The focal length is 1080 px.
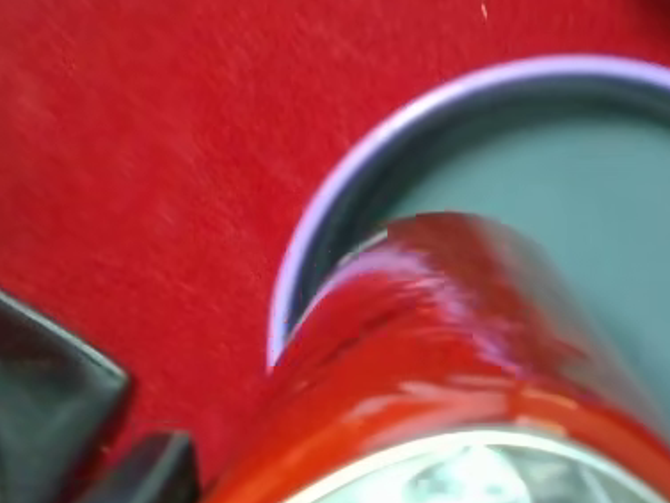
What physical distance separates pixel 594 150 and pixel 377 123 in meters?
0.059

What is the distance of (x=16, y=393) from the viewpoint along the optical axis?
28.7cm

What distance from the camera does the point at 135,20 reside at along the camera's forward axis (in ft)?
0.955

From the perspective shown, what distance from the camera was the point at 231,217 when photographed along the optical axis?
11.66 inches

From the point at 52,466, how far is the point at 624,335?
157 mm

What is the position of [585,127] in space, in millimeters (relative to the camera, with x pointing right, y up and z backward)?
(67, 33, -285)

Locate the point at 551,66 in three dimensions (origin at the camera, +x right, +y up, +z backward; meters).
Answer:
(0.051, 0.044, -0.251)

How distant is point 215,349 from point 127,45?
8.5 cm

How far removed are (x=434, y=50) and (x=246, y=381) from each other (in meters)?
0.104

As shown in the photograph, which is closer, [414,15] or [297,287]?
[297,287]

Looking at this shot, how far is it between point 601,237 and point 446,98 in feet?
0.221

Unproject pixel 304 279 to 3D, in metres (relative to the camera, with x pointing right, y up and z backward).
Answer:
(-0.007, -0.007, -0.268)

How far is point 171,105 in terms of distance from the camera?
29.3cm

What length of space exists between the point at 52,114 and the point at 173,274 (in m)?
0.053

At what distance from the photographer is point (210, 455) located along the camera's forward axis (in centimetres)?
30.6

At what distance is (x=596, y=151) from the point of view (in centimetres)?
28.6

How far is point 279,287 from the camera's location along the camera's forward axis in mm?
260

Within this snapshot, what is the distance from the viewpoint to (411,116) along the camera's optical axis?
0.255m

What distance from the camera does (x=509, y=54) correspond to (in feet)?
0.932
